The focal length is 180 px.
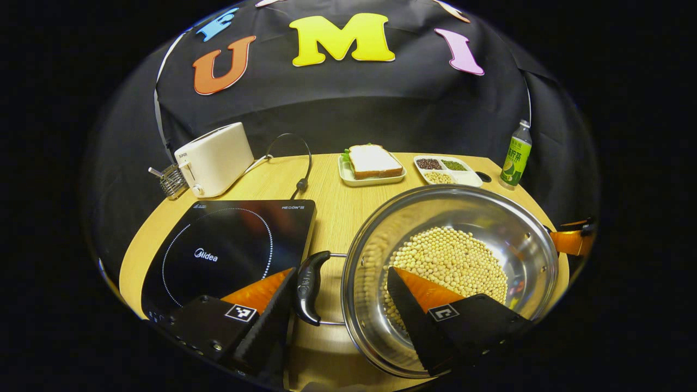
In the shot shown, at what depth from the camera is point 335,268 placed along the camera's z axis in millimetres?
194

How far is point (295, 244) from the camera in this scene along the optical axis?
172mm

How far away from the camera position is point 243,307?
0.220ft

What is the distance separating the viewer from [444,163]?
14.52 inches

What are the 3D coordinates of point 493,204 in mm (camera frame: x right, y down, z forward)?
(193, 10, 171)

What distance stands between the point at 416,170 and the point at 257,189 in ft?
1.199

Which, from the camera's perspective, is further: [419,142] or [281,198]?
[419,142]

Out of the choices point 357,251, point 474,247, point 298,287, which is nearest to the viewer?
point 298,287

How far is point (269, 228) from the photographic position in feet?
0.624

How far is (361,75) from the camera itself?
40.0cm

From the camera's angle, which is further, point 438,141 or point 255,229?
point 438,141

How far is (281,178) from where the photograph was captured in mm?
385

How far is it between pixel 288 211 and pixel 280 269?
0.093 metres

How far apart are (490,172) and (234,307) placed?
55.6 cm

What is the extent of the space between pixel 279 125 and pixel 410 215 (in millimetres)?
514

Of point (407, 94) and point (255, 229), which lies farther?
point (407, 94)

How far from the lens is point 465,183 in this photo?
295mm

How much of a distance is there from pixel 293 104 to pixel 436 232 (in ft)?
1.766

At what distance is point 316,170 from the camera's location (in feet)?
1.325

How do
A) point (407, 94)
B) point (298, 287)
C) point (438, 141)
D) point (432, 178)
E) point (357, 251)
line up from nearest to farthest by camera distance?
1. point (298, 287)
2. point (357, 251)
3. point (432, 178)
4. point (407, 94)
5. point (438, 141)

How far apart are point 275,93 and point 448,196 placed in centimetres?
56.8

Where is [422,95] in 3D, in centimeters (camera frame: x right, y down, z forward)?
(23.9, -37.2, 42.7)

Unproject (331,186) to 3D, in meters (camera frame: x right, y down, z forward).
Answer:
(-0.032, -0.026, 0.338)
